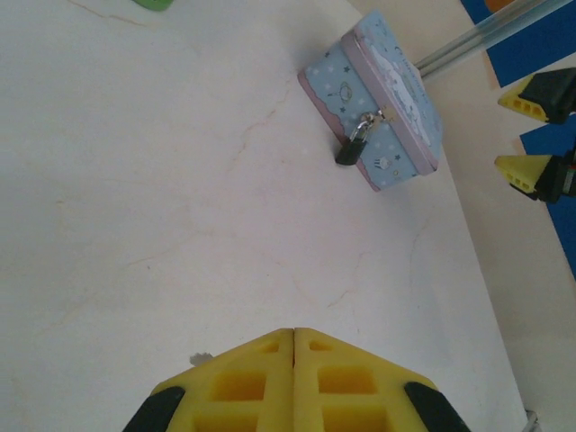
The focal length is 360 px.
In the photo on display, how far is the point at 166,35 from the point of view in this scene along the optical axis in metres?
0.261

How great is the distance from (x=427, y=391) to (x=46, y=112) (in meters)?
0.209

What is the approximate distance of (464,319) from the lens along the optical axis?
0.511 m

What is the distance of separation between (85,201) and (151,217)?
0.036 metres

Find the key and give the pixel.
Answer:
(200, 357)

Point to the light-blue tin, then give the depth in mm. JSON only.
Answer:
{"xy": [392, 108], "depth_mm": 357}

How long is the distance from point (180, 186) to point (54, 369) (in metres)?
0.118

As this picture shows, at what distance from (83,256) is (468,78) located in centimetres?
83.6

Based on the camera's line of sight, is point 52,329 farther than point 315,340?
Yes

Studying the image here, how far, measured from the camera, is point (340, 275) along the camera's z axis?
1.062ft

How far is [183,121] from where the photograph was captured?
0.246 m

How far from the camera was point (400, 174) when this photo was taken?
400mm

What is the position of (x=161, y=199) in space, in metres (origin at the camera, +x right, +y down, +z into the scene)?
(-0.077, -0.010, 0.214)

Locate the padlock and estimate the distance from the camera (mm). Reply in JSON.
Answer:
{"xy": [350, 148], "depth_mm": 371}

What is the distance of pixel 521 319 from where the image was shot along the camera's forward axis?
0.649 meters

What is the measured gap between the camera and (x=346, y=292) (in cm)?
32.1

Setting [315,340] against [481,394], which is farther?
[481,394]

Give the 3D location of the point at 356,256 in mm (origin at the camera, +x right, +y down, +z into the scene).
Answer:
(68, 40, 354)

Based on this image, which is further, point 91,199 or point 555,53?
point 555,53

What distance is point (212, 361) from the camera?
2.90 inches
